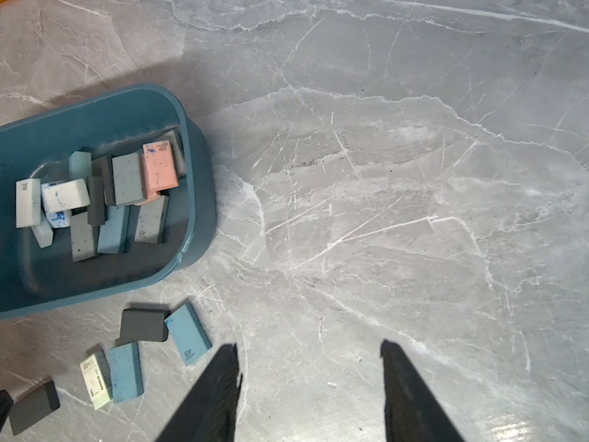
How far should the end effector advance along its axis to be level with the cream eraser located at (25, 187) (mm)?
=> 226 mm
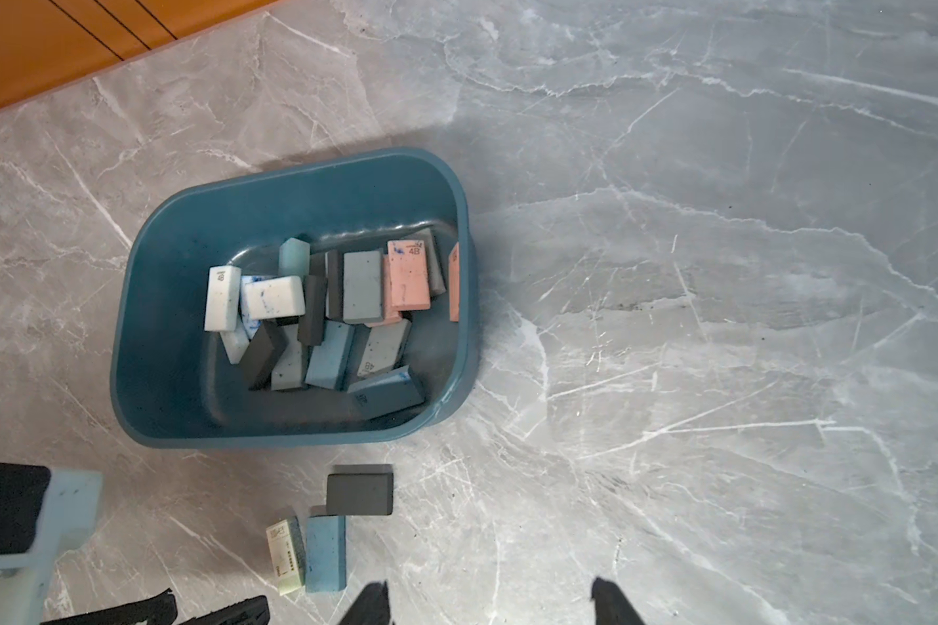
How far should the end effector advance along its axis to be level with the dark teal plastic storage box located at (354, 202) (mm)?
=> 259 mm
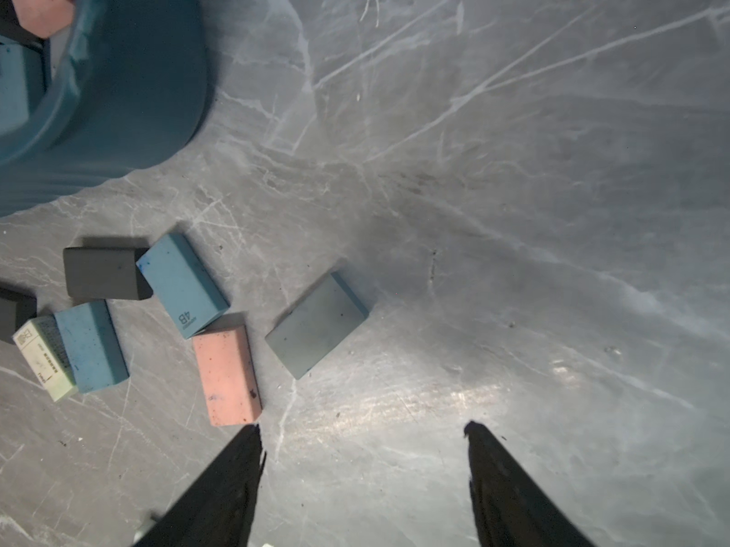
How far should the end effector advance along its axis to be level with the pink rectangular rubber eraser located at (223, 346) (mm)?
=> 54 mm
